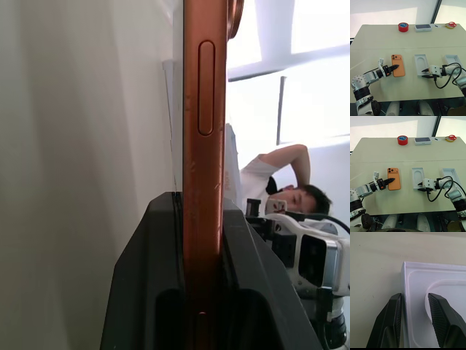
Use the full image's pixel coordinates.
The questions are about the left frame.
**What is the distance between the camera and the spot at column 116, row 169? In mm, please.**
164 millimetres

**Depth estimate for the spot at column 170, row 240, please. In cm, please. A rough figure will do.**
7 centimetres

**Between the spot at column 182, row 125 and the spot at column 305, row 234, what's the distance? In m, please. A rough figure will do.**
0.25 metres

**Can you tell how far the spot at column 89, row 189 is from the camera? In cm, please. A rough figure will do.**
13 centimetres

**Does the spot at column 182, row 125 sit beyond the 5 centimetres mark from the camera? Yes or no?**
yes

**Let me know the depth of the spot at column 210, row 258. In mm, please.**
64 millimetres

